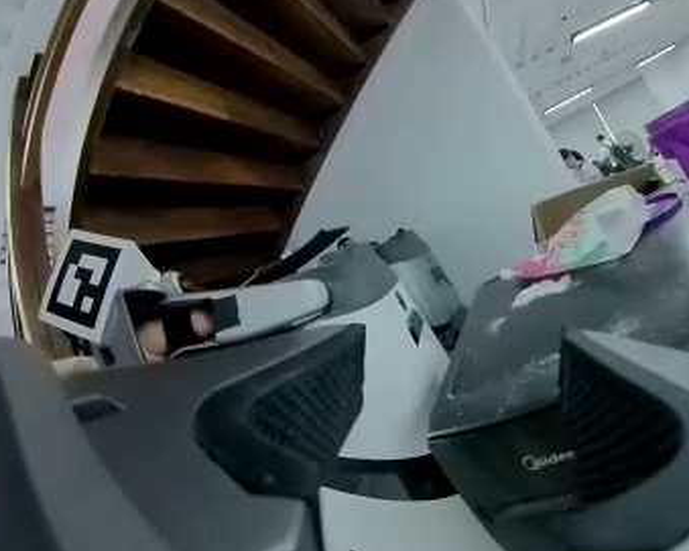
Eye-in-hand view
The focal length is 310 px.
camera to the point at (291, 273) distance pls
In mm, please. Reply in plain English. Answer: Measured from the camera, the point at (291, 273) is 722 mm away.
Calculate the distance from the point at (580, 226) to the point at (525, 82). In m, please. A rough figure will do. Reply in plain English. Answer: The vector from the point at (580, 226) to the point at (525, 82) has a length of 4.04 m.
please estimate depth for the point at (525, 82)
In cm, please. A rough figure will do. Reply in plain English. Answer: In camera coordinates, the point at (525, 82) has a depth of 302 cm.
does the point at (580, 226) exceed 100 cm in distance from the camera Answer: No.
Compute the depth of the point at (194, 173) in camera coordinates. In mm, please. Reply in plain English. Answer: The point at (194, 173) appears at a camera distance of 1297 mm.
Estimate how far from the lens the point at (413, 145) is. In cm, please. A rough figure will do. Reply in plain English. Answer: In camera coordinates, the point at (413, 145) has a depth of 155 cm.
